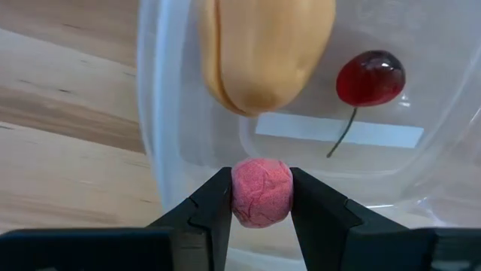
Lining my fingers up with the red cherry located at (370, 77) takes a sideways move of 1.6 inches right.
